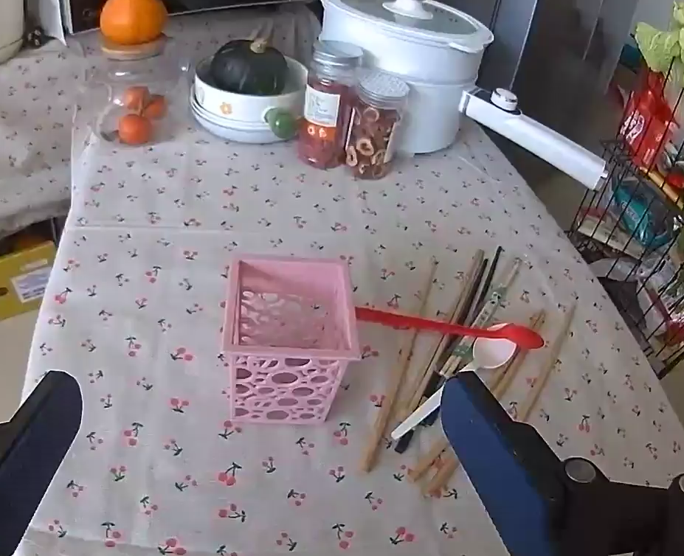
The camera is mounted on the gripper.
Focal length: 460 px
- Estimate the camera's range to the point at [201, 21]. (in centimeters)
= 63
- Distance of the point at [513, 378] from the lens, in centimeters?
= 38
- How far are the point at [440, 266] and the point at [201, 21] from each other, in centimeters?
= 55
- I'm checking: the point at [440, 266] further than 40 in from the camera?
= Nope.
